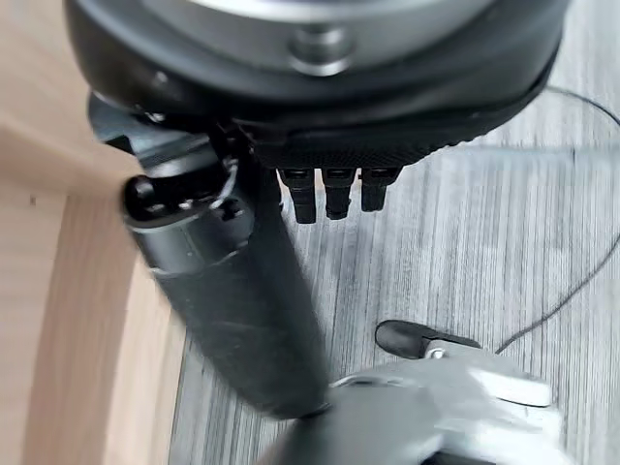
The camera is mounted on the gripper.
Question: Depth of the point at column 399, row 297 from the viewer? [centimetres]
Answer: I'd estimate 56 centimetres.

Question: In this picture, how far from the camera is the point at column 487, row 329? [centimetres]
Answer: Somewhere near 53 centimetres.

Question: distance camera the point at column 479, row 313
[centimetres]
Answer: Close to 53 centimetres.

Question: Which is further off, the point at column 203, row 322 or the point at column 453, row 236?
Answer: Looks like the point at column 453, row 236.

Question: Depth to the point at column 427, row 261, please. [centimetres]
Answer: It's about 56 centimetres away.

